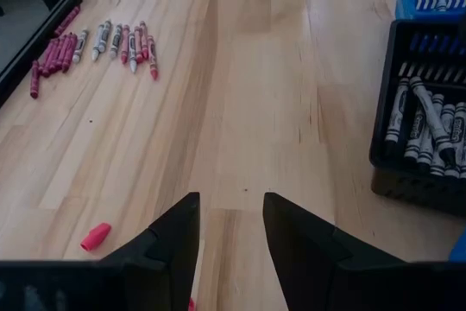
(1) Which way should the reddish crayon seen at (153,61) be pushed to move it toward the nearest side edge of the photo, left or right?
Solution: left
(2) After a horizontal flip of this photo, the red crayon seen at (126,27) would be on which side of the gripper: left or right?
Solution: right
